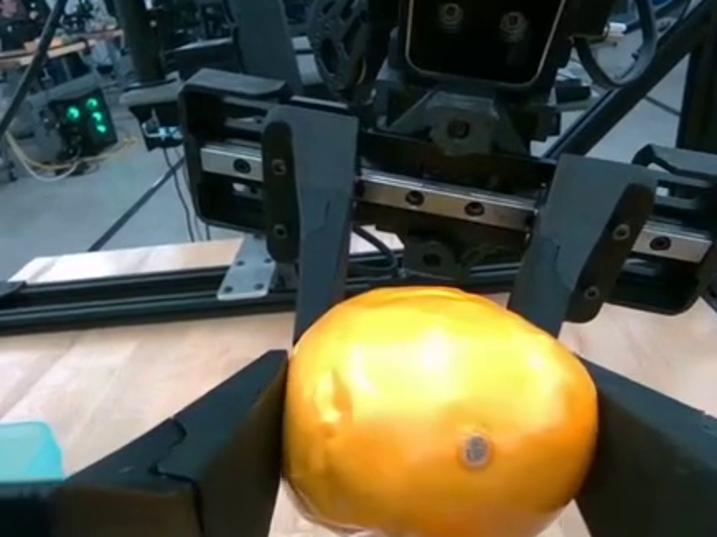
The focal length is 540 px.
depth reading for the spot at pixel 134,5	35.2 inches
the spot at pixel 609,387 distance from lens	3.3 inches
distance camera to the spot at pixel 63,112	175.3 inches
straight-line distance the spot at pixel 325,493 to the spot at pixel 126,427	15.2 inches
the spot at pixel 126,427 depth estimate	16.2 inches
the spot at pixel 325,493 depth (from camera)	3.1 inches
farther target (the spot at pixel 653,529, the spot at pixel 216,107)	the spot at pixel 216,107
